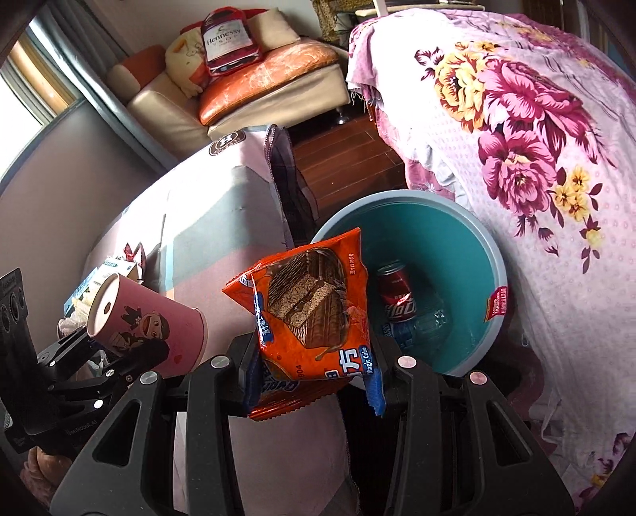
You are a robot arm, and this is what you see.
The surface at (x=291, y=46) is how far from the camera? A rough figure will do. 0.86 m.
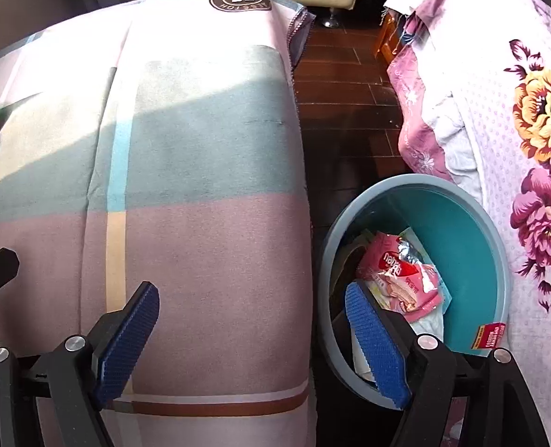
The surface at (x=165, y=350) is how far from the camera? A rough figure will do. 0.17 m.
